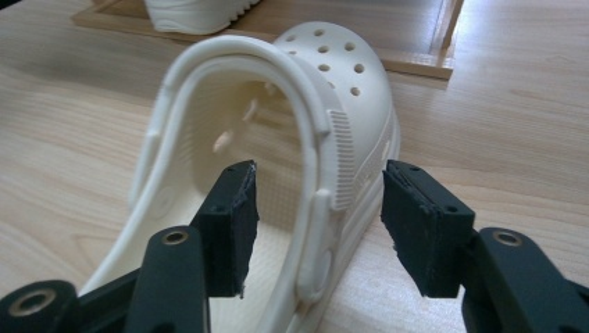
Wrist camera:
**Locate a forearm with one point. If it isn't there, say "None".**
None

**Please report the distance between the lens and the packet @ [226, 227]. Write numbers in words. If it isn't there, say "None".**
None

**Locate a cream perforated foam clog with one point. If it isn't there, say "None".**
[278, 151]

